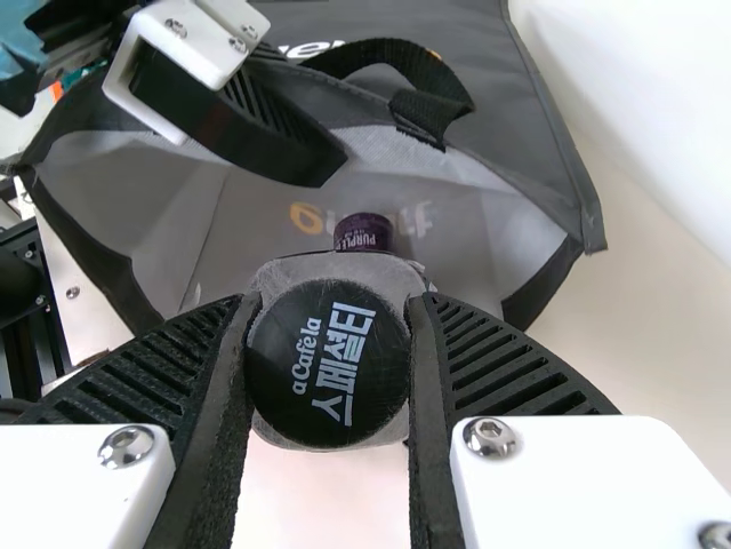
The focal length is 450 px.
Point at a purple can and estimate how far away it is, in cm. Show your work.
Pixel: (361, 231)
Edges: (335, 232), (392, 232)
Apparent size = 392 - 335 = 57 px
True size ≈ 5.0 cm
Depth = focal length · true size / apparent size = 450 · 5.0 / 57 = 39.5 cm
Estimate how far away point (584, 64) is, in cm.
44.8
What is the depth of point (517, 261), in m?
0.248
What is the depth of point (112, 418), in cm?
7.3
